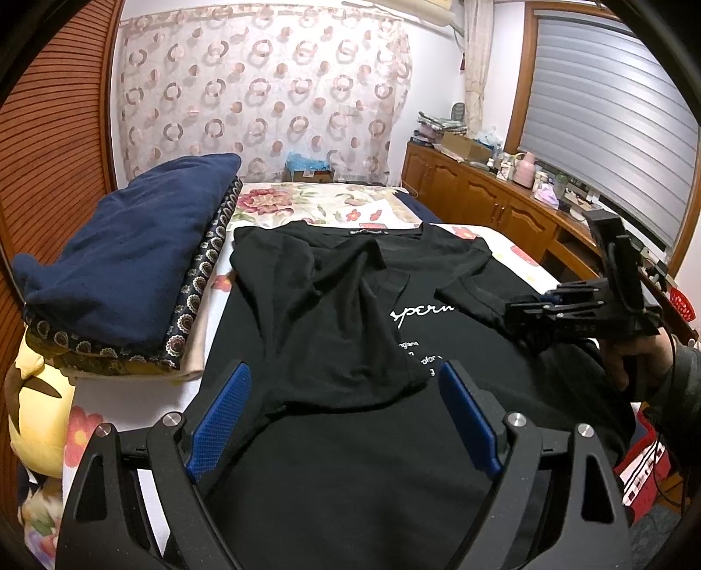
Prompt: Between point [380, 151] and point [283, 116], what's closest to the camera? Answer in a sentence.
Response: In the comparison between point [380, 151] and point [283, 116], the closer to the camera is point [283, 116].

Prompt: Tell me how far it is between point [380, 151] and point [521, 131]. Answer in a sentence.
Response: Going straight from point [380, 151] to point [521, 131] covers 1.15 metres.

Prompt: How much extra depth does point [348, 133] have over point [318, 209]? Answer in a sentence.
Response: From the viewpoint, point [348, 133] is farther than point [318, 209] by approximately 0.70 metres.

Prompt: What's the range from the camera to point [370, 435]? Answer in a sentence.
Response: Measured from the camera, point [370, 435] is 0.16 metres away.

